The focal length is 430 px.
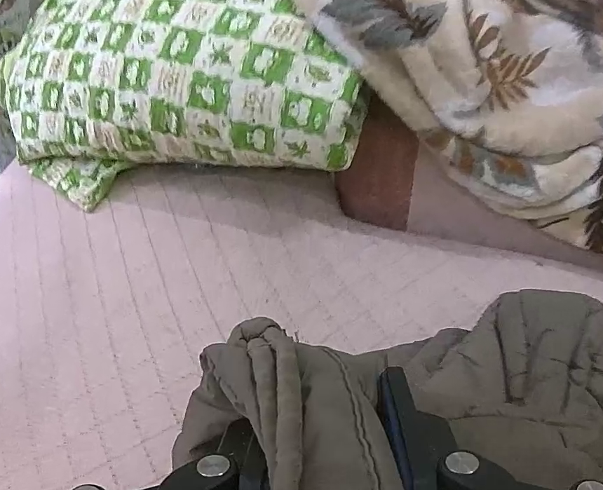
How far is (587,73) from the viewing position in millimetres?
402

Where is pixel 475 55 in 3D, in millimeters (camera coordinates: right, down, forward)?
(182, -206, 405)

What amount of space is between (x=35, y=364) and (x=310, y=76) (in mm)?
382

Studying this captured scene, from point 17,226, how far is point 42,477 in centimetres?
34.1

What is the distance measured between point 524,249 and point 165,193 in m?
0.451

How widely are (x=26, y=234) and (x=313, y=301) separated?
0.378 m

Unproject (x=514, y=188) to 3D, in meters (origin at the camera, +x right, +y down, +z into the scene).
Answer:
(0.226, -0.063, 0.421)

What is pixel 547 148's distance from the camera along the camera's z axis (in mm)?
410

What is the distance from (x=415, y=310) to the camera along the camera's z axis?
1.384 feet

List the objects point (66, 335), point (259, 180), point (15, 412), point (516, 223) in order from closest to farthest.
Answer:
point (15, 412)
point (66, 335)
point (516, 223)
point (259, 180)

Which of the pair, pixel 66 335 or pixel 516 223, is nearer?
pixel 66 335

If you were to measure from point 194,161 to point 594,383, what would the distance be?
451mm

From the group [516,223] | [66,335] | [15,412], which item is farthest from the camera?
[516,223]

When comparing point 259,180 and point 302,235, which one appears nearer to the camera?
point 302,235

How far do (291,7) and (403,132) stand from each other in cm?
18.5

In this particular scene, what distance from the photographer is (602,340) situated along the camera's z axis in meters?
0.251

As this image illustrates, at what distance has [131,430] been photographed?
0.317 metres

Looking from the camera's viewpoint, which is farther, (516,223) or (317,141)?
(516,223)

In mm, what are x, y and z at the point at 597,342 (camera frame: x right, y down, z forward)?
(211, 68, 251)

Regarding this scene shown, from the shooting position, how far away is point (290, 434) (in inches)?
2.90

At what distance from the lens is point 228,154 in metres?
0.447

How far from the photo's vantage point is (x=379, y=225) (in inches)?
21.26

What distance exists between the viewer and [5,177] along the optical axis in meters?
0.567
